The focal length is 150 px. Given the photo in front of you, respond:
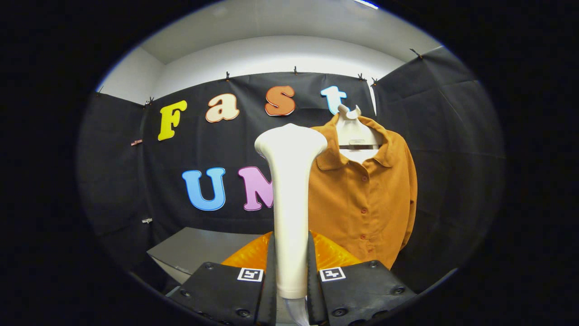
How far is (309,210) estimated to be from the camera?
0.347m

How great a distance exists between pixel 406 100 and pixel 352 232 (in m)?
0.966

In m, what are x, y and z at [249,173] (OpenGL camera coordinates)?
(-0.258, -0.032, -0.856)

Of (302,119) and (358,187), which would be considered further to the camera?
(302,119)

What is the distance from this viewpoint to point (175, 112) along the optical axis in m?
0.732

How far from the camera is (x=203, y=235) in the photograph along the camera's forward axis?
47.8 cm

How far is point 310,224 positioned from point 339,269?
11.64 inches

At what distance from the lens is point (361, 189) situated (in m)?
0.353

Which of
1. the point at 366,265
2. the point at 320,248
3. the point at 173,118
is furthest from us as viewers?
the point at 173,118

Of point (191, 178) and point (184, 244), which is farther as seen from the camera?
point (191, 178)

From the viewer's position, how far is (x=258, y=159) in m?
0.867

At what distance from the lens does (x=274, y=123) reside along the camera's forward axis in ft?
2.865

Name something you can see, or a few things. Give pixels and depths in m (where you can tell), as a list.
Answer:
- white hanger [354, 131]
- white garment steamer [290, 190]: 0.132 m
- mustard-brown buttoned shirt [367, 194]: 0.354 m

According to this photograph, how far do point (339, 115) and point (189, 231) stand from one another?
2.599 ft

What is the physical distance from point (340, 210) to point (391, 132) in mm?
314

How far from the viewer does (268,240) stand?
114 mm

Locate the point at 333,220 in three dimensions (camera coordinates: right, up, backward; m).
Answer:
(0.104, -0.152, -0.349)

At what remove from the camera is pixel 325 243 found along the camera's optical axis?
10.7cm
